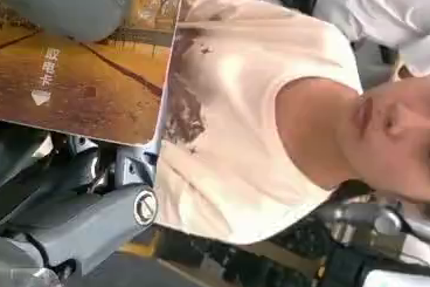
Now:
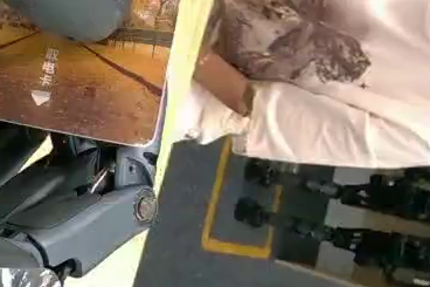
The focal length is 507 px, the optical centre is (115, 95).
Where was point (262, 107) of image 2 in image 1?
hidden
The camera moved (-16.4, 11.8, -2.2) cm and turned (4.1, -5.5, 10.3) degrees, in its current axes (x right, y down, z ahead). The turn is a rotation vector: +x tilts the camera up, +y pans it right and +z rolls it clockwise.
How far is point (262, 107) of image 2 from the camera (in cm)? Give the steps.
In image 1: hidden, so can't triangulate
Estimated depth ≈ 86.6 cm
